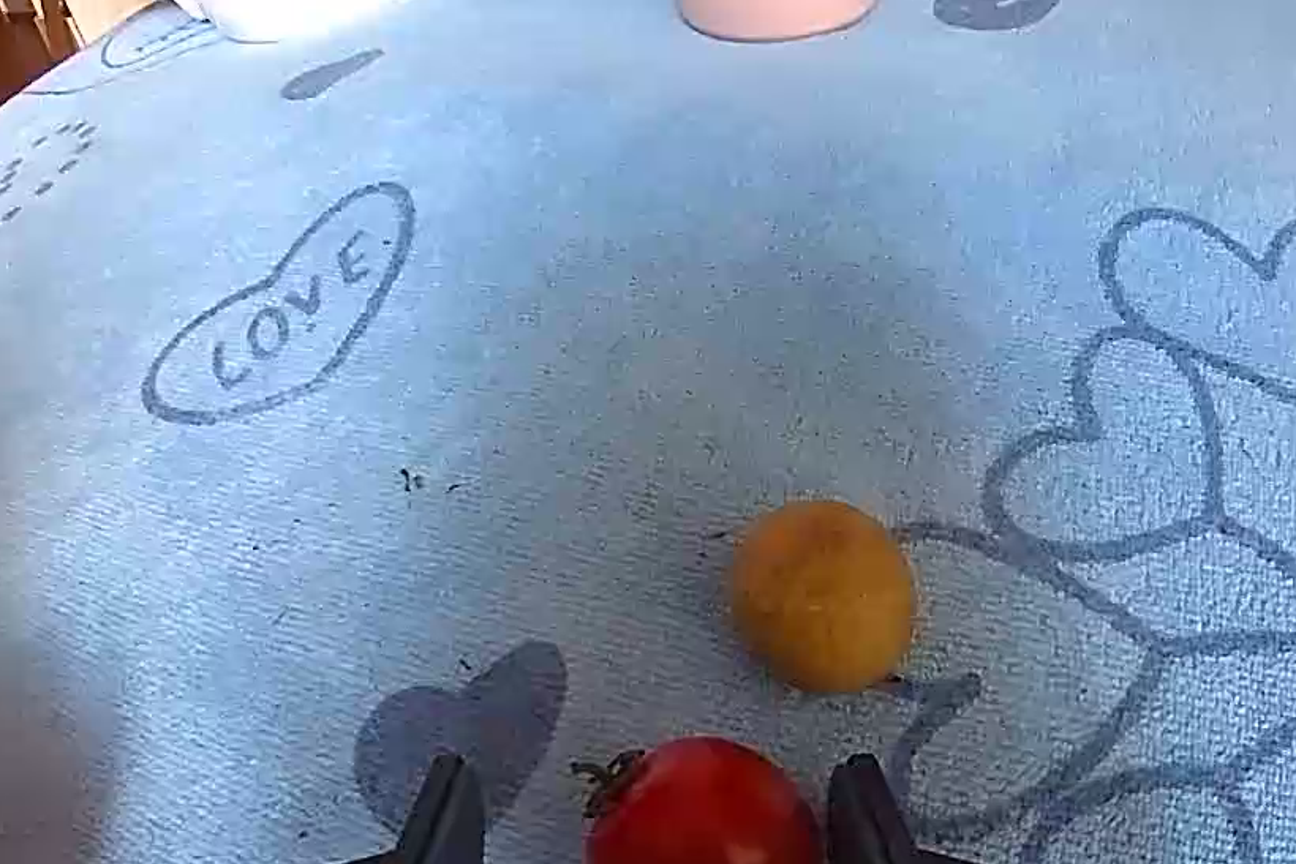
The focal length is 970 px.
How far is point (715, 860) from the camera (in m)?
0.108
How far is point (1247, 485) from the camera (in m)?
0.143
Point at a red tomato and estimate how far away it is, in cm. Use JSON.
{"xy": [702, 852], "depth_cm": 10.8}
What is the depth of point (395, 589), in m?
0.165
